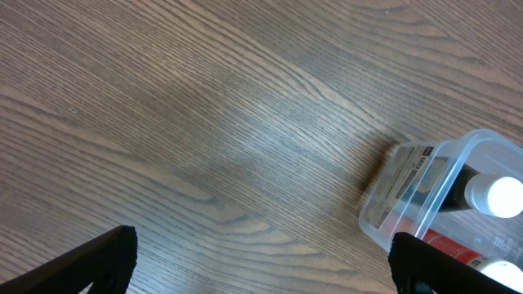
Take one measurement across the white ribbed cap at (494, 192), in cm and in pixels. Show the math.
True span ≈ 2.8 cm
Endpoints: (492, 215), (496, 175)
Span in the image = √((496 - 492)² + (215 - 175)²) = 40 px
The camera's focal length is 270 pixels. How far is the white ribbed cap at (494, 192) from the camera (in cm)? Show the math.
Depth = focal length × true span / span in the image = 270 × 2.8 / 40 = 18.9 cm
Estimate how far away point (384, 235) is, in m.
0.228
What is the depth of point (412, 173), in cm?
23.6
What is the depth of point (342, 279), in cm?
29.7
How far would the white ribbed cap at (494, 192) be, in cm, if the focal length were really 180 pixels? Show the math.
Depth = focal length × true span / span in the image = 180 × 2.8 / 40 = 12.6 cm
